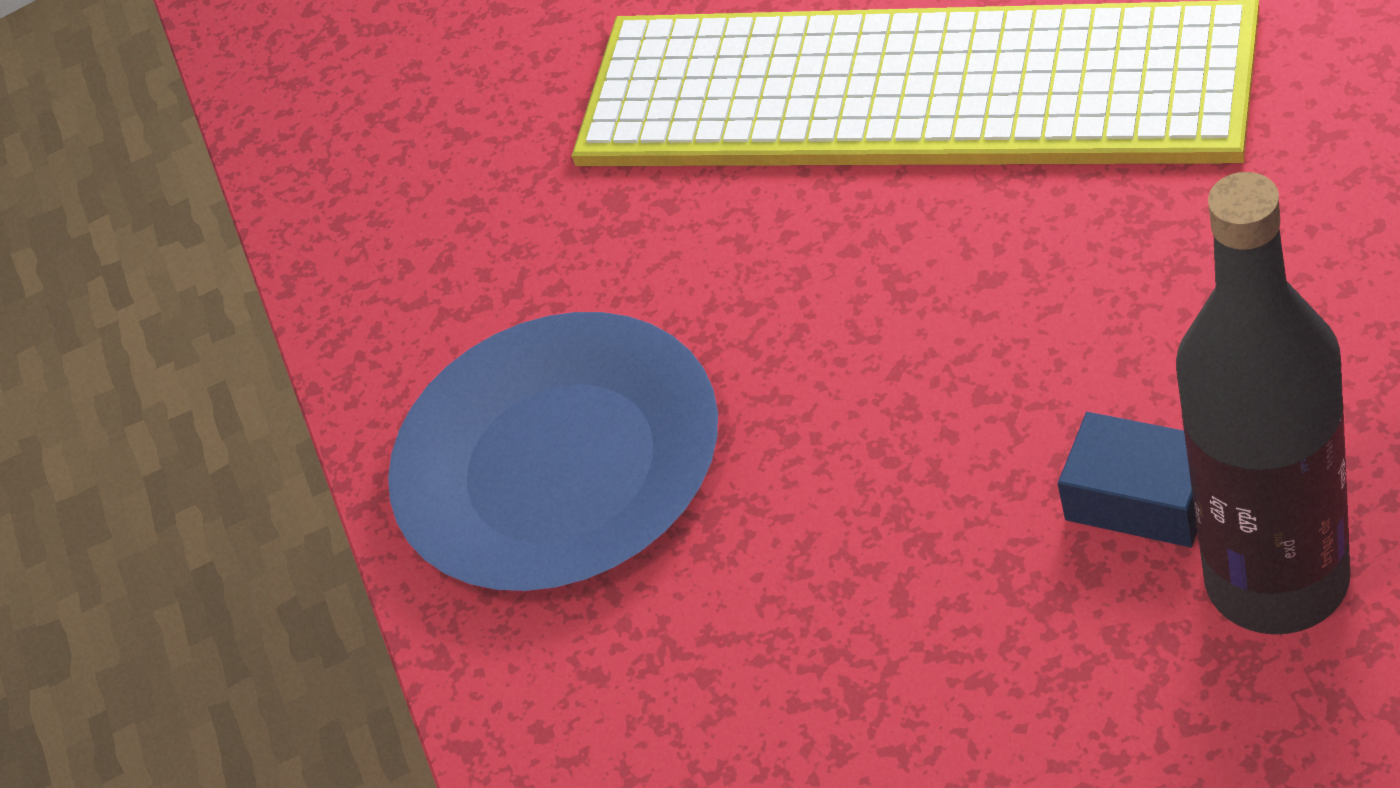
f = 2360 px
Q: Estimate depth: the plate at <553, 451>. I need it in m.
A: 1.42m
Q: At what distance from the camera does the bottle at <1264, 427> appear (m)?
A: 1.09m
Q: How far back from the lens is the keyboard at <927, 86> (m)?
A: 1.51m
Q: What's the distance to the spot at <404, 250> from the camera position (m)?
A: 1.56m
Q: The bottle at <1264, 427> and the spot at <429, 228>: distance (m)?
A: 0.66m
Q: Work out how far the block at <1129, 480> is from the camera's viewpoint. I need it in m.
A: 1.27m
